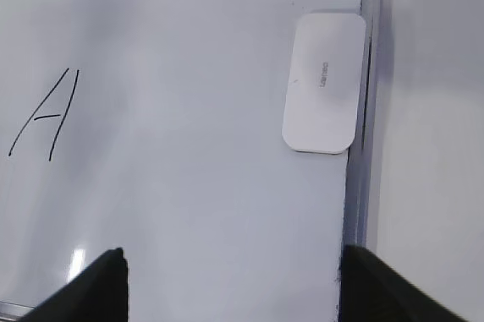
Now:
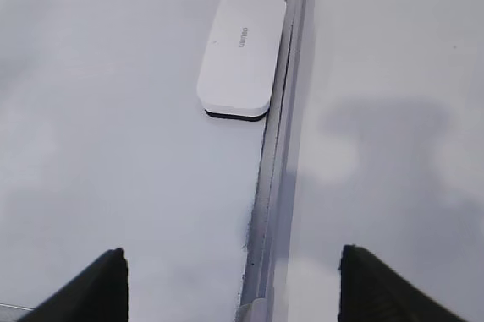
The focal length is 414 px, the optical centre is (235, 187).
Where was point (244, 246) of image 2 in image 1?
[337, 279]
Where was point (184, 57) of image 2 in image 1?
[265, 85]
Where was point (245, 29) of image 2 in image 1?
[326, 64]
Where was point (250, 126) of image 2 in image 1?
[332, 158]
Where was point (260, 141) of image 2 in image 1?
[343, 173]
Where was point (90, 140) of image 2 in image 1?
[193, 180]
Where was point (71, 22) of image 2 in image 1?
[154, 51]
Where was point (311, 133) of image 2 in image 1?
[392, 163]
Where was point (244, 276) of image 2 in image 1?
[338, 306]
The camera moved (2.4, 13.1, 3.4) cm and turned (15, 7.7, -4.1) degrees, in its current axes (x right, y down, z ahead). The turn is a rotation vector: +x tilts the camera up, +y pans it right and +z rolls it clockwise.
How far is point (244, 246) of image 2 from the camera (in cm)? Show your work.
Match in image 1: (337, 279)
Lens distortion: small
Corrected for the turn = (337, 279) rotated by (-15, -7.7, 4.1) degrees = (275, 405)
Disparity in y = 405 - 246 = 159 px
Pixels from centre = 405 - 187 = 218 px
Depth = (focal length · move down - pixels from centre · move ahead) / disparity = (414 · 13.1 - 218 · 3.4) / 159 = (5423.4 - 741.2) / 159 = 4682.2 / 159 = 29.4 cm
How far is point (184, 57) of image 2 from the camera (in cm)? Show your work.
Match in image 1: (265, 85)
Lens distortion: small
Corrected for the turn = (265, 85) rotated by (-15, -7.7, 4.1) degrees = (212, 196)
Disparity in y = 196 - 57 = 139 px
Pixels from centre = 196 - 187 = 9 px
Depth = (focal length · move down - pixels from centre · move ahead) / disparity = (414 · 13.1 - 9 · 3.4) / 139 = (5423.4 - 30.6) / 139 = 5392.8 / 139 = 38.8 cm
